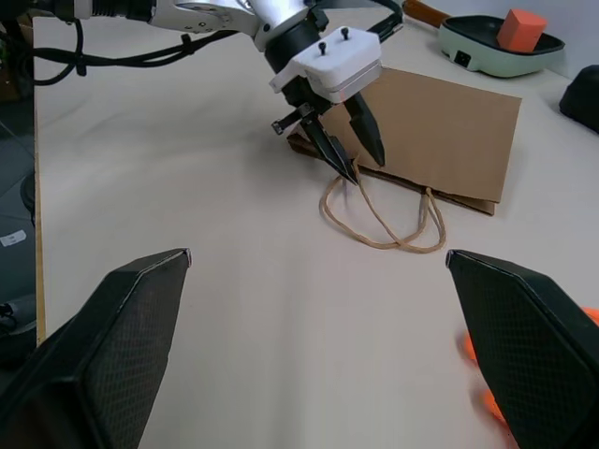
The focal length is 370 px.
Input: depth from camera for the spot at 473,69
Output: 65.2 cm
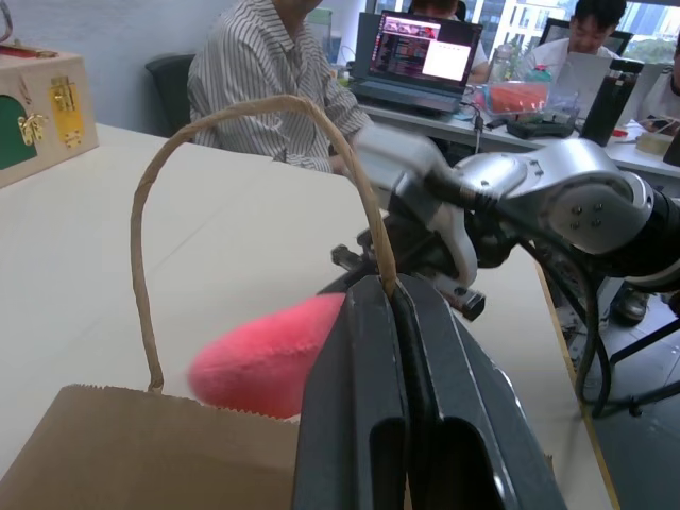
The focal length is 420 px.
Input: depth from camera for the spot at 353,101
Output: 112.1 cm
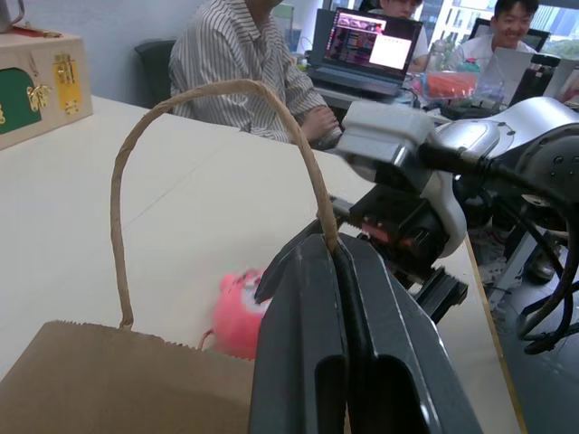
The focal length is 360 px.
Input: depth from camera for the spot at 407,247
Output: 20.4 cm
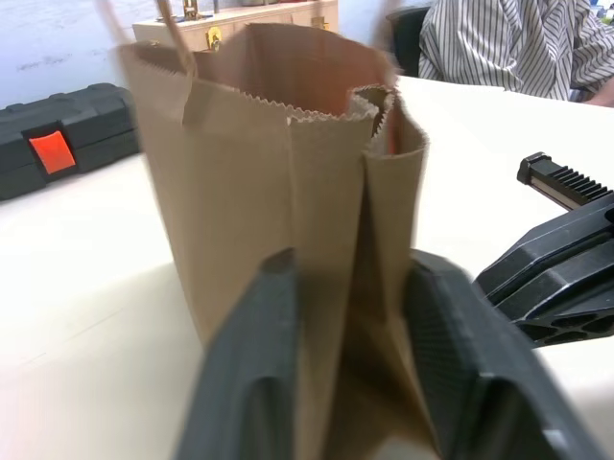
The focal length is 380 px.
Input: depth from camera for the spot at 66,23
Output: 61.8 cm
